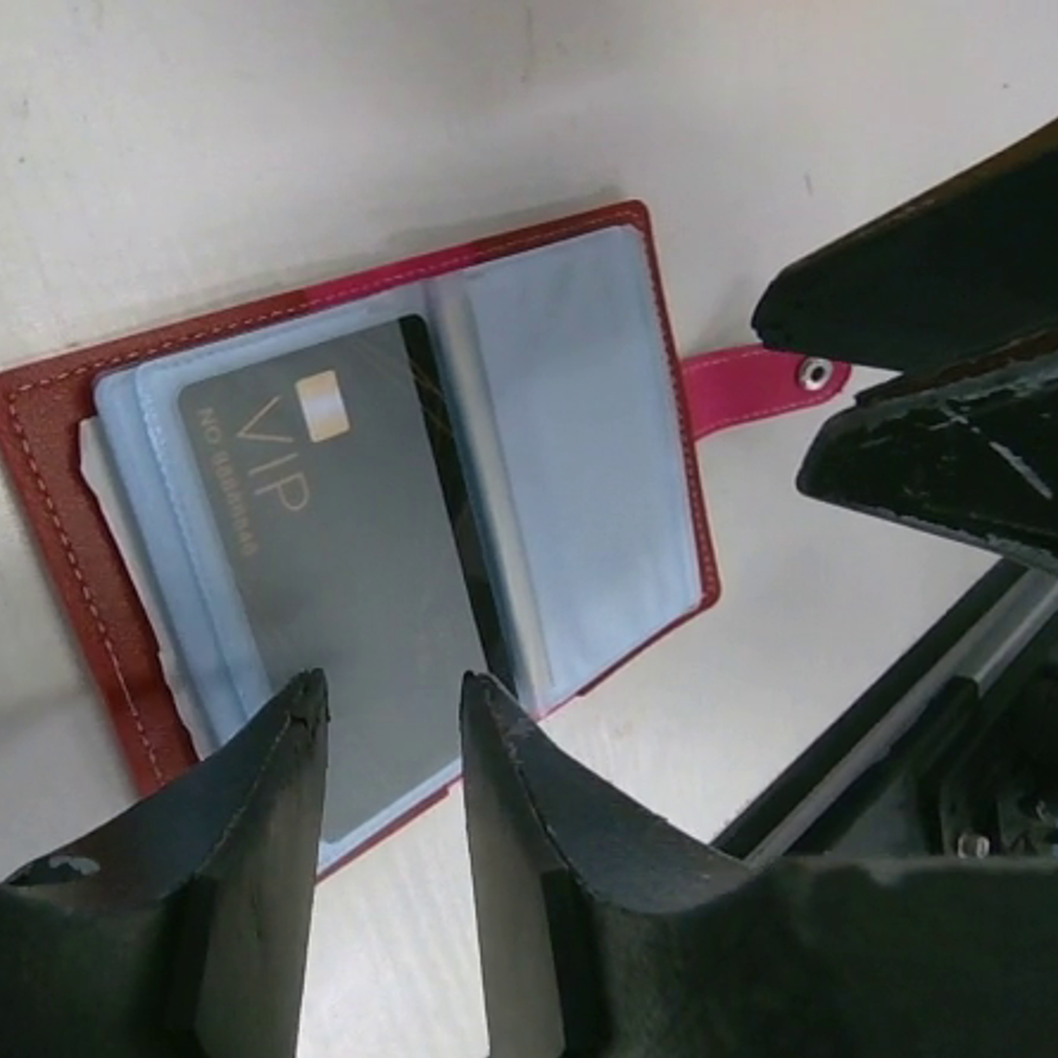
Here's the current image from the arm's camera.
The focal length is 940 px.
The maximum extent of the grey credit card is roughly 8cm.
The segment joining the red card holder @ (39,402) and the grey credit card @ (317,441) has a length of 5cm.
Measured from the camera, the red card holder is 14cm away.
